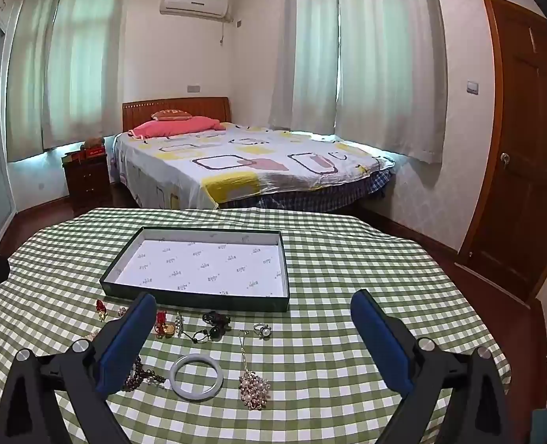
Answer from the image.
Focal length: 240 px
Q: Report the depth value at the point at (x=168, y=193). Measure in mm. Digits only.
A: 940
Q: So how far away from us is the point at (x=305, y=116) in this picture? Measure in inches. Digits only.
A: 78.5
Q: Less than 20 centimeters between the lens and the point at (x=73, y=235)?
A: No.
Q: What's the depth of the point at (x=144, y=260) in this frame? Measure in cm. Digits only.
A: 45.7
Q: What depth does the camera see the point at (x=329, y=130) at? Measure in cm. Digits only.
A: 192.4
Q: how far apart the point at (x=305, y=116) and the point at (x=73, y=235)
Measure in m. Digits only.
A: 1.971
